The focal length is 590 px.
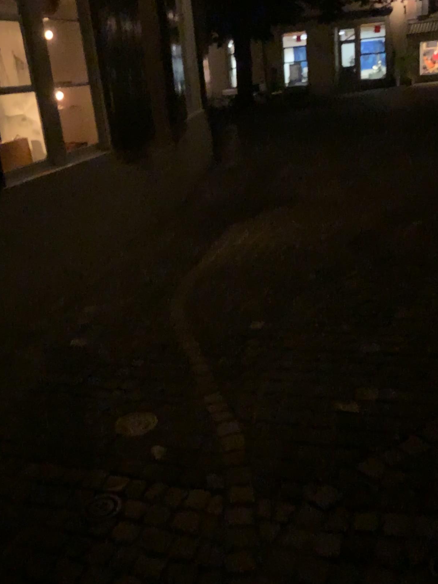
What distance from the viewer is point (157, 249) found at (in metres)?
4.81

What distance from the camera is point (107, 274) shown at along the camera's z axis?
14.0 ft

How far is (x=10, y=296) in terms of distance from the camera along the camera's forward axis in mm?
3531

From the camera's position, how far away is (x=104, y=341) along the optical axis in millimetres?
3454

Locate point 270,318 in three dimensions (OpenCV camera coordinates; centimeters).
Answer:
(30, 16, 350)

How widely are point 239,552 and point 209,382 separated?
1083 millimetres

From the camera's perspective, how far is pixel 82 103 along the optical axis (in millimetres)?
4681

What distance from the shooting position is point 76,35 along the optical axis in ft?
15.2

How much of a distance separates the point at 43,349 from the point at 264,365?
129cm

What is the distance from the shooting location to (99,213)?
180 inches

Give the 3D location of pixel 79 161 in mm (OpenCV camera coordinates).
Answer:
(-1035, -970, 4419)

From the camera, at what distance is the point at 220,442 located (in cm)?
244

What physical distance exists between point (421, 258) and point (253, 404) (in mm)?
2108

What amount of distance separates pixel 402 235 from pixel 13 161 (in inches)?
115

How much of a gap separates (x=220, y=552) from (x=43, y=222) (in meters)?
2.62

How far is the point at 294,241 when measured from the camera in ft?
15.8

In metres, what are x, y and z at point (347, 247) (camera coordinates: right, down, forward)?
(1.00, -0.35, 4.58)

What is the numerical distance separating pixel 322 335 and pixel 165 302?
3.78ft
